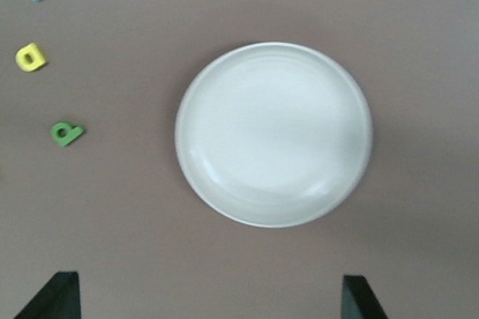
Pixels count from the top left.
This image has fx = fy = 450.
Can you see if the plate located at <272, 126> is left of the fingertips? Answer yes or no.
No
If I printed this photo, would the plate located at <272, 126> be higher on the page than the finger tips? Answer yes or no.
Yes.
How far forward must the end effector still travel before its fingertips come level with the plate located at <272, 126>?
31.9 cm along the approach axis.
